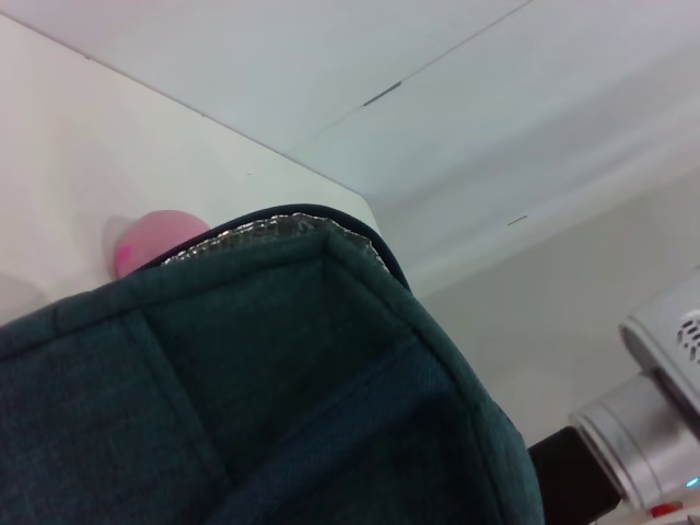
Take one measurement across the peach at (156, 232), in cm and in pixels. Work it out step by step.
Real size ≈ 5.0 cm
Edge pixels: (114, 257), (190, 214)
Apparent size = sqrt((190 - 114)^2 + (257 - 214)^2) = 87 px
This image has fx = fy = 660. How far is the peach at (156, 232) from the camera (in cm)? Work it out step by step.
Distance from the camera = focal length * real size / apparent size = 660 * 5.0 / 87 = 37.9 cm
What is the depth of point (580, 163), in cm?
114.5
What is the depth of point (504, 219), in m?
1.314
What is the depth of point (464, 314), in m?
1.774
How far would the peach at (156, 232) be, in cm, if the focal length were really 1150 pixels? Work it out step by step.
Distance from the camera = focal length * real size / apparent size = 1150 * 5.0 / 87 = 66.1 cm
